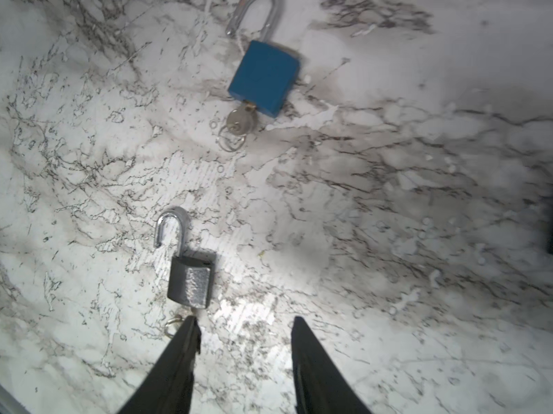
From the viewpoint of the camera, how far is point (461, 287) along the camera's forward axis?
0.501ft

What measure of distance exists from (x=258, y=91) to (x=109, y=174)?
13.3cm

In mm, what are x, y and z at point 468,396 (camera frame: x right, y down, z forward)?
(110, 103, 154)

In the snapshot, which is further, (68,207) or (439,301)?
(68,207)

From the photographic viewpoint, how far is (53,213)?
0.581 ft

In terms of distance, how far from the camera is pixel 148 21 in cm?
16.5

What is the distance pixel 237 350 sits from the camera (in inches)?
6.52

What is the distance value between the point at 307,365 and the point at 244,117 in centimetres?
13.3

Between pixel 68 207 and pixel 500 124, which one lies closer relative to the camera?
pixel 500 124

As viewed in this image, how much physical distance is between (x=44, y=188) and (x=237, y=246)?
179 mm

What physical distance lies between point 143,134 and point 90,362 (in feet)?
0.593

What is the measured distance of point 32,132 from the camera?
0.177m

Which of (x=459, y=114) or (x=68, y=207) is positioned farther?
(x=68, y=207)

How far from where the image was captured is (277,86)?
14.6 centimetres

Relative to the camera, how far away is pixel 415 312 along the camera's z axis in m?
0.155

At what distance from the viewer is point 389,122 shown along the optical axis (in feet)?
0.503

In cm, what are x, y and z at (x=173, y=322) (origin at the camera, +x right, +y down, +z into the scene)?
(-7.9, 8.2, 16.9)

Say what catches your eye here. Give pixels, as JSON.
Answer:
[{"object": "key ring", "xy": [172, 322]}]
